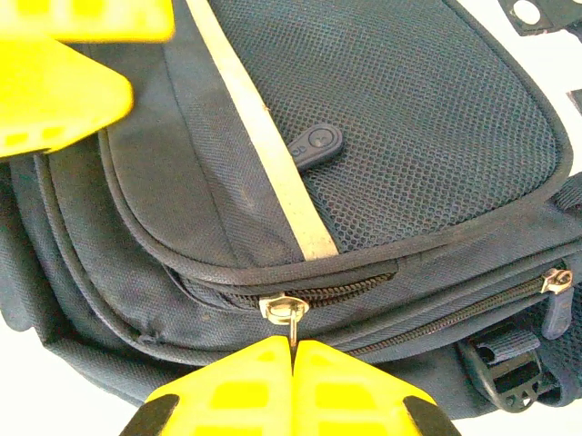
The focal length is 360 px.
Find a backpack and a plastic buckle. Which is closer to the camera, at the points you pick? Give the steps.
Backpack: at (158, 238), depth ≈ 11.2 cm
Plastic buckle: at (510, 383), depth ≈ 16.8 cm
Depths: 11.2 < 16.8
Closer to the camera: backpack
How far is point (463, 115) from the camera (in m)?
0.130
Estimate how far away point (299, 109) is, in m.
0.131
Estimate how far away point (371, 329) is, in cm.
11.8
